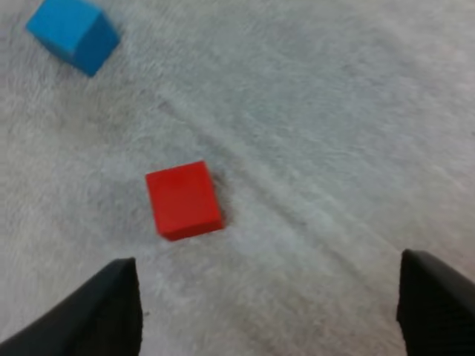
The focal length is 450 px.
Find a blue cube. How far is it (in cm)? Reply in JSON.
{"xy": [73, 33], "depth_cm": 32.6}
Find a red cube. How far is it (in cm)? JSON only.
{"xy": [183, 201], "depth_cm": 30.2}
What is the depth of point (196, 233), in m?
0.315
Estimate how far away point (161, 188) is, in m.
0.305
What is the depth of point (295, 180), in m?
0.326
